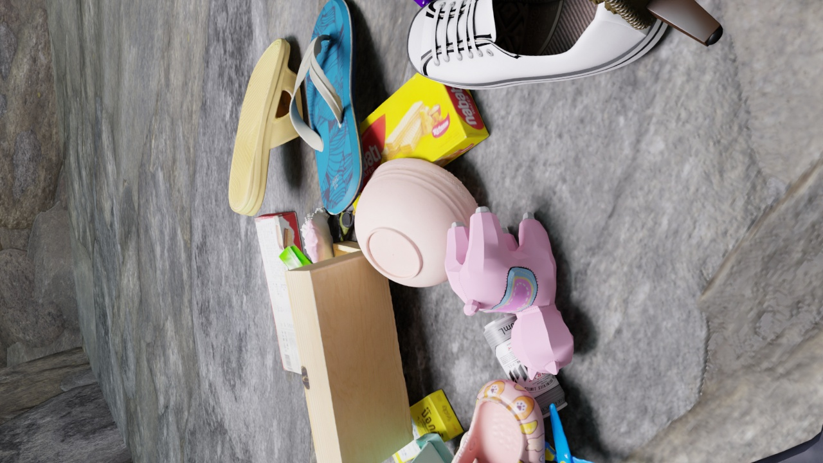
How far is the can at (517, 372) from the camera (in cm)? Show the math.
Edge pixels: (497, 319), (557, 411)
True span ≈ 11.4 cm
Apparent span = √((557 − 497)² + (411 − 319)²) = 110 px
Focal length ≈ 590 px
Distance from the camera = focal length × true span ÷ apparent span = 590 × 11.4 ÷ 110 = 61.1 cm
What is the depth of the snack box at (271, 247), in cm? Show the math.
Edge pixels: (269, 213), (300, 374)
True span ≈ 27.6 cm
Apparent span = √((300 − 269)² + (374 − 213)²) = 164 px
Distance from the camera = focal length × true span ÷ apparent span = 590 × 27.6 ÷ 164 = 99.3 cm
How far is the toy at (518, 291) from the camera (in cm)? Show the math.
Edge pixels: (492, 213), (530, 378)
True span ≈ 16.2 cm
Apparent span = √((530 − 492)² + (378 − 213)²) = 169 px
Distance from the camera = focal length × true span ÷ apparent span = 590 × 16.2 ÷ 169 = 56.6 cm
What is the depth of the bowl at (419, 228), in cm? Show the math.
Edge pixels: (437, 165), (389, 280)
True span ≈ 13.5 cm
Apparent span = √((437 − 389)² + (280 − 165)²) = 125 px
Distance from the camera = focal length × true span ÷ apparent span = 590 × 13.5 ÷ 125 = 63.7 cm
